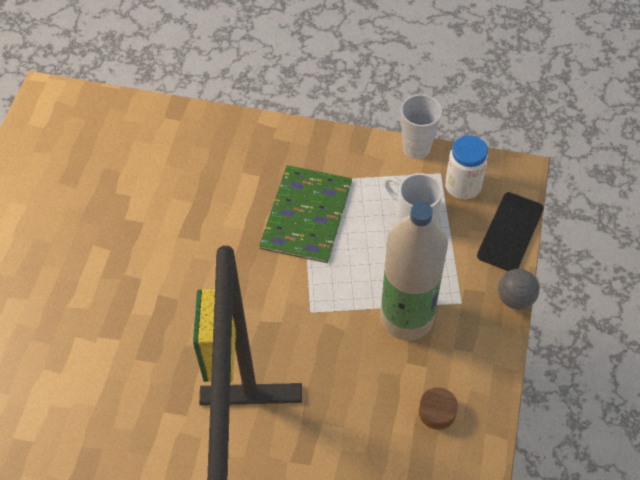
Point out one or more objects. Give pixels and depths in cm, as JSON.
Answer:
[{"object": "jar", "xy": [466, 167], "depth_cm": 163.2}, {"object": "cup", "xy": [416, 134], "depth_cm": 168.7}]

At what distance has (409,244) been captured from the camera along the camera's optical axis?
1.353 m

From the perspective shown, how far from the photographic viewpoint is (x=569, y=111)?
298.2 centimetres

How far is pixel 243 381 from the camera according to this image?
1449mm

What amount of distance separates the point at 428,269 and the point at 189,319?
17.17 inches

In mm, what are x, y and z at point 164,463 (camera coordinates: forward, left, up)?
(1460, 235, -338)

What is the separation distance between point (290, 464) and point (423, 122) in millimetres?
665

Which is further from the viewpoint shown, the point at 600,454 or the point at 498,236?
the point at 600,454

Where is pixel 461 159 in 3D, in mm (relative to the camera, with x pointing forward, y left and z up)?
(1621, -238, 135)

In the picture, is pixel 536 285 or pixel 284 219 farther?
pixel 284 219

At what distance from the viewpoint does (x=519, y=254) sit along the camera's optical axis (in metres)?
1.640

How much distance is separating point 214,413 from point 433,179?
0.737 m

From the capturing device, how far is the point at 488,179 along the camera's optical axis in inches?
68.25

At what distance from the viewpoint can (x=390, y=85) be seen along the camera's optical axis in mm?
3046

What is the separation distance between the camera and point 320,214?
5.530 feet

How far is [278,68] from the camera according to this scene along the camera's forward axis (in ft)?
10.137

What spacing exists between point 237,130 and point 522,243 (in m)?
0.563

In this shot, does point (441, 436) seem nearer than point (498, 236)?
Yes
